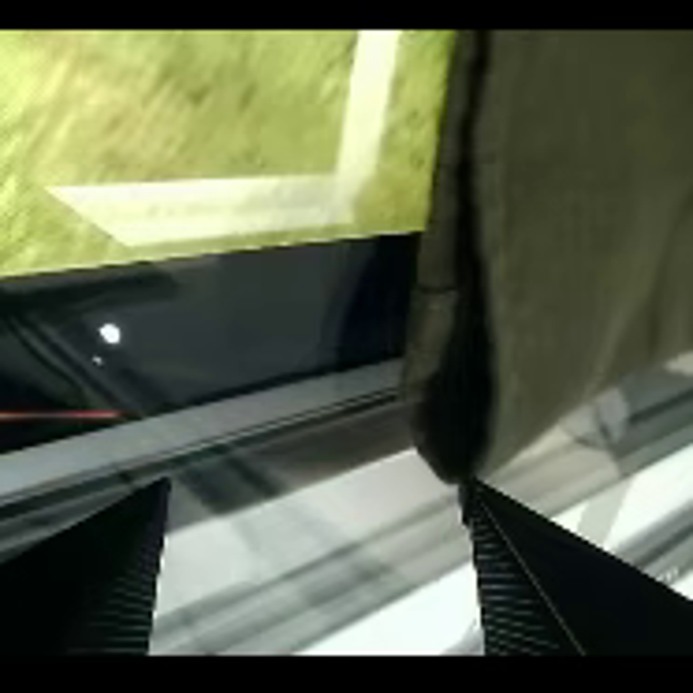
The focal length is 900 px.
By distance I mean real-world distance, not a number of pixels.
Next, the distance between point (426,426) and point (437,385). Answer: 1.2 cm
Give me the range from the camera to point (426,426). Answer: 23.4 cm
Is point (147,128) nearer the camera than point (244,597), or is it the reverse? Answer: Point (147,128)
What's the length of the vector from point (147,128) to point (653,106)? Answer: 16.2 cm
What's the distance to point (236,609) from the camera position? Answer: 23.1 cm
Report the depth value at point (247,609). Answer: 23.4 cm
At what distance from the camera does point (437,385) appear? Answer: 23.0 cm
